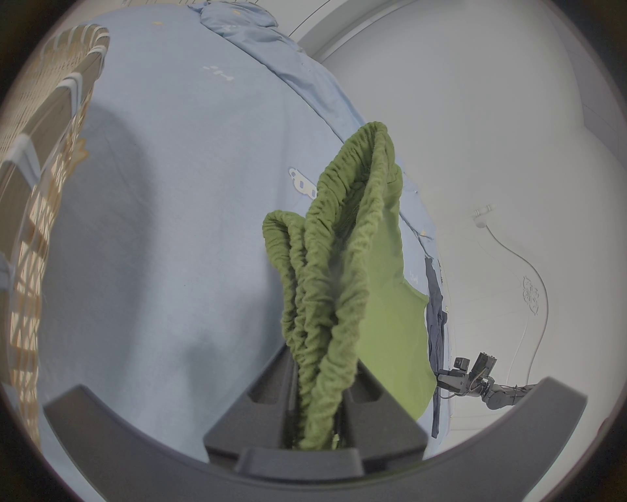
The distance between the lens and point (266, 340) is 4 inches.
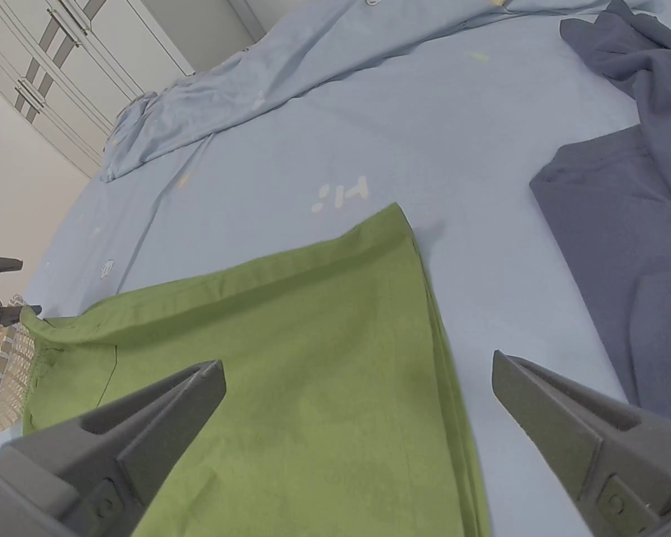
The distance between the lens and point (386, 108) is 11 inches.
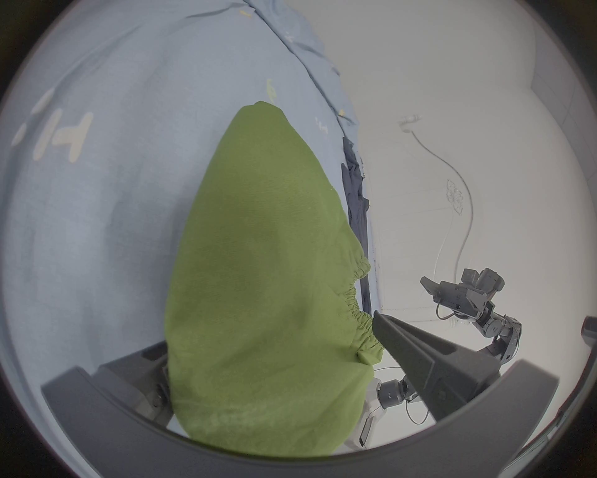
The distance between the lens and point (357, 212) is 19 inches.
